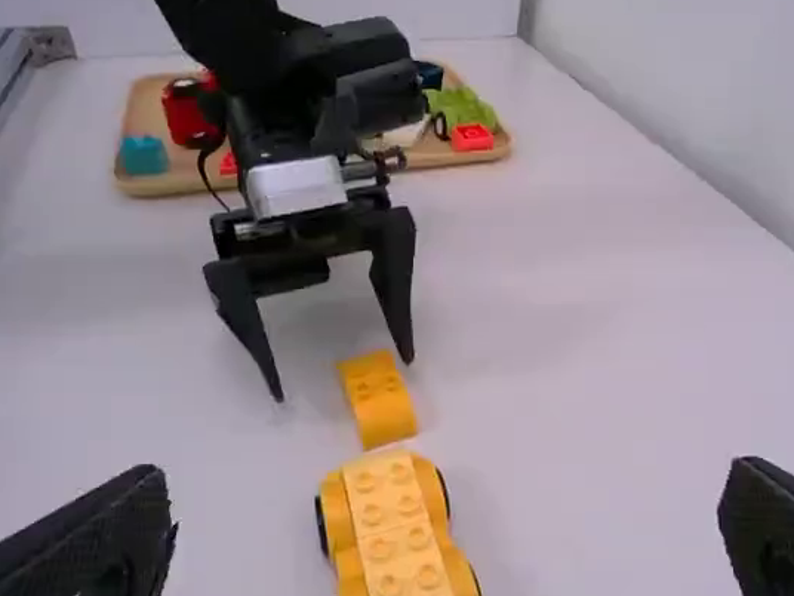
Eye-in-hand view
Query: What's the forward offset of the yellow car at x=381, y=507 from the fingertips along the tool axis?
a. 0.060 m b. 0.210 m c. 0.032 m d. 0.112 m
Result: d
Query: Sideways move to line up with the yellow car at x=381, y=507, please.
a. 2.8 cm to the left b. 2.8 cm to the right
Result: a
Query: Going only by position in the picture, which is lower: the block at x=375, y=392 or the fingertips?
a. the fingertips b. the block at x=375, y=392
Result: a
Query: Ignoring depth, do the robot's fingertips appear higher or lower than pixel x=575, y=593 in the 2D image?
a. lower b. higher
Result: b
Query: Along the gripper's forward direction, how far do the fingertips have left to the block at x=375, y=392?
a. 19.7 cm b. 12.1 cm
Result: a
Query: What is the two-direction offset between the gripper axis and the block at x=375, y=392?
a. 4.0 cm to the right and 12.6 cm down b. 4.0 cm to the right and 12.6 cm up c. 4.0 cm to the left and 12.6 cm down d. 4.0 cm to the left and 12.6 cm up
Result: c
